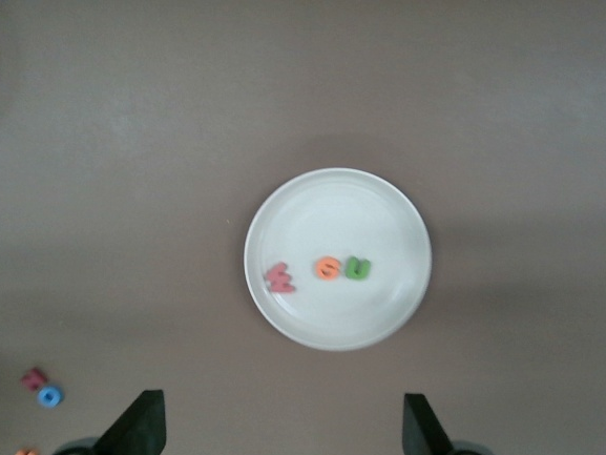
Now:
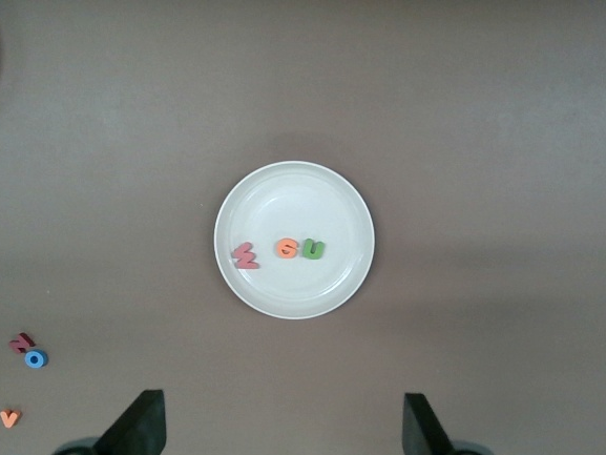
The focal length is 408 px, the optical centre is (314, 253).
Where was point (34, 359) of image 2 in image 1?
[48, 397]
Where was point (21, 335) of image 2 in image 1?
[33, 371]
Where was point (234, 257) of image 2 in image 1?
[267, 280]
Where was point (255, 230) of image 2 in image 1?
[291, 248]
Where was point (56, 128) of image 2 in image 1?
[60, 140]
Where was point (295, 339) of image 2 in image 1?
[338, 370]
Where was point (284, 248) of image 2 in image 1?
[323, 268]
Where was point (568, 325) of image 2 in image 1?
out of view
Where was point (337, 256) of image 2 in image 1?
[386, 276]
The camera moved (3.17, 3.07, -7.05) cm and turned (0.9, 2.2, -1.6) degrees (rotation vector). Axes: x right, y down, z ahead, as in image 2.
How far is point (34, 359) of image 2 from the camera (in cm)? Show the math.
In image 1: (48, 397)
Lens distortion: small
Without the rotation = (48, 397) rotated by (-0.9, -2.2, 1.6) degrees = (19, 400)
Parallax in y = 400 - 359 = 41 px
Pixels from centre = 400 - 253 = 147 px
Depth = (focal length * move down - pixels from centre * move ahead) / parallax = (408 * 3.07 - 147 * (-7.05)) / 41 = (1252.56 - (-1036.35)) / 41 = 2288.91 / 41 = 55.8 cm
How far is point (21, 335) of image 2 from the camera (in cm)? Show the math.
In image 1: (33, 371)
Lens distortion: small
Without the rotation = (33, 371) rotated by (-0.9, -2.2, 1.6) degrees = (4, 373)
Parallax in y = 373 - 335 = 38 px
Pixels from centre = 373 - 253 = 120 px
Depth = (focal length * move down - pixels from centre * move ahead) / parallax = (408 * 3.07 - 120 * (-7.05)) / 38 = (1252.56 - (-846)) / 38 = 2098.56 / 38 = 55.2 cm
